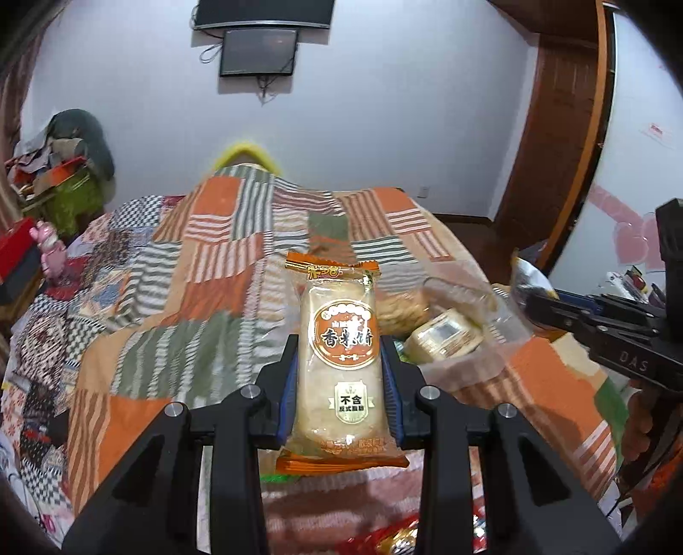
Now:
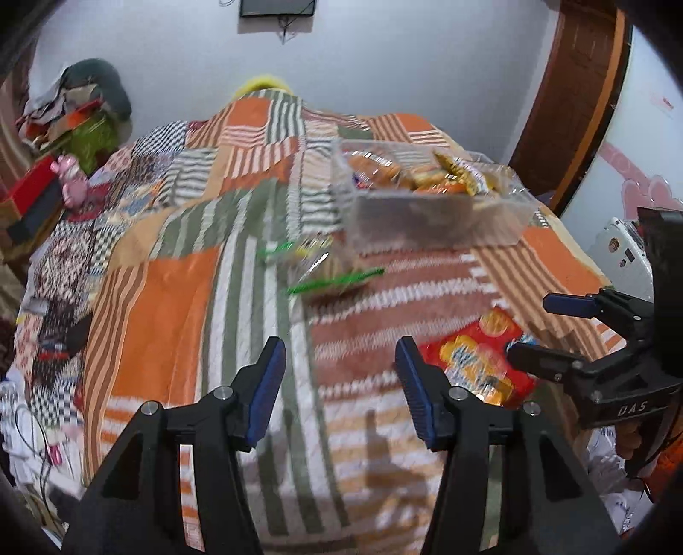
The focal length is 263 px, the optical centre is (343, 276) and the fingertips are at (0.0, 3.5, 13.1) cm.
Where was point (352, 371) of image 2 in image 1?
[298, 546]
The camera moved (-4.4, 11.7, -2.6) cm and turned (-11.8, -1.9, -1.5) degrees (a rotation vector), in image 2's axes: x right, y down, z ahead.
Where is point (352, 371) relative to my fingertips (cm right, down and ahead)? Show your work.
In image 1: (298, 546)
Lens distortion: too large to triangulate
Depth by eye ~ 19.8 cm
Right of the camera ~ 0.7 cm
Down from the camera ~ 7.5 cm
Offset = (right, down, depth) - fingertips = (0.7, 7.5, 19.8) - (0.0, 3.5, 13.1) = (0.7, 4.0, 6.7) cm
If I closed now, would that point be between the fingertips? no
